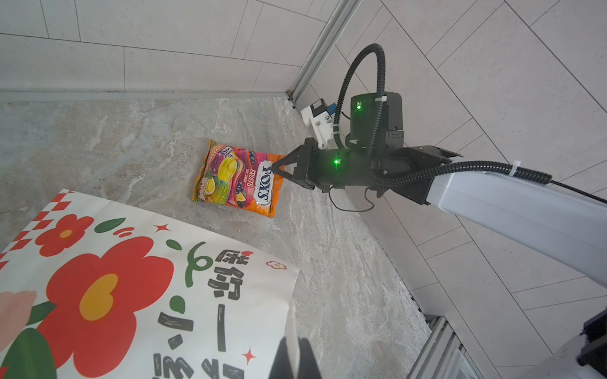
What's the range from the camera to pixel [269, 41]? A rough figure will do. Answer: 61 cm
What's the range from the camera to pixel [444, 60]? A rough figure will do. Answer: 55 cm
What's the range from the camera to pixel [379, 39]? A rough figure will do. Answer: 63 cm
What's the range from the camera to pixel [380, 325]? A rough figure will do. Answer: 54 cm
What's the range from the camera to pixel [372, 269]? A rough figure will do. Answer: 61 cm
What's the range from the camera to pixel [384, 220]? A rough figure will do. Answer: 72 cm
How far away does pixel [446, 138] sit from the point where this was shot? A rough figure will do. Answer: 58 cm
